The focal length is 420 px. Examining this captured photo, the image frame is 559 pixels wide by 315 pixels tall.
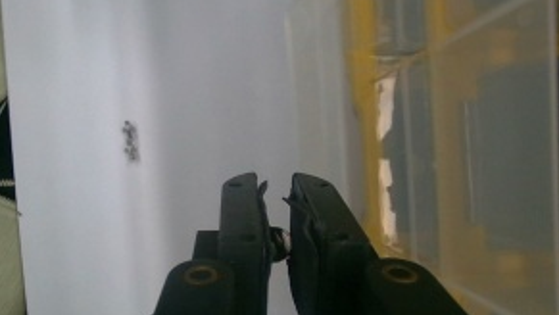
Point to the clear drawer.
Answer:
(456, 143)

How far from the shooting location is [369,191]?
0.319 m

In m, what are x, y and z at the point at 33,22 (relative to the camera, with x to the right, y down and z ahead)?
(-0.180, -0.099, 0.292)

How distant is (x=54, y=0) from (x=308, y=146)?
21.5 centimetres

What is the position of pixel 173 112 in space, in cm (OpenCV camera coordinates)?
(-7.9, -3.4, 30.7)

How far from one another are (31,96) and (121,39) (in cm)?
7.9

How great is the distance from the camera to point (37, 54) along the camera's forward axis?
0.293 meters

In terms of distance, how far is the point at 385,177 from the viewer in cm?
31.4

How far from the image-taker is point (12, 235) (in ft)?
1.003

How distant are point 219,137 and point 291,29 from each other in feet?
0.316

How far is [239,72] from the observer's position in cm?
31.4

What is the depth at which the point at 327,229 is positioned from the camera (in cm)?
8.5

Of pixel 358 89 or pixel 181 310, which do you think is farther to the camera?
pixel 358 89

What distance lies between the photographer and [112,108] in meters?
0.300

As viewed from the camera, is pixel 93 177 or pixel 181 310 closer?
pixel 181 310

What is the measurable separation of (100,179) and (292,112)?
0.153 metres

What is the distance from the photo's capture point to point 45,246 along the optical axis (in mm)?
292
